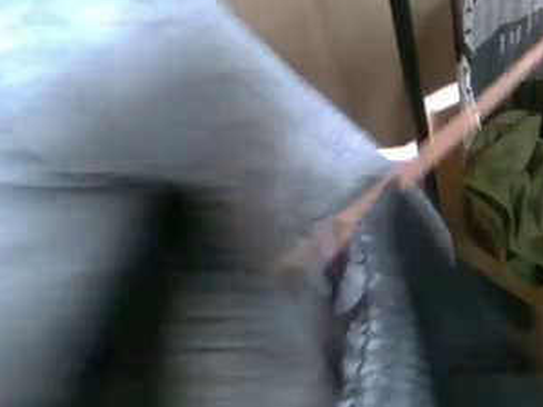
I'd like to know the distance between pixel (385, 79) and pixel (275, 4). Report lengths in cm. 34.3
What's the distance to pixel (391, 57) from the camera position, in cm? 115.4
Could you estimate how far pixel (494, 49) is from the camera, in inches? 45.0
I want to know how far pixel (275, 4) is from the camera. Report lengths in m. 0.922
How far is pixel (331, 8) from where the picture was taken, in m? 0.990
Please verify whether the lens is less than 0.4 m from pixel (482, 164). no
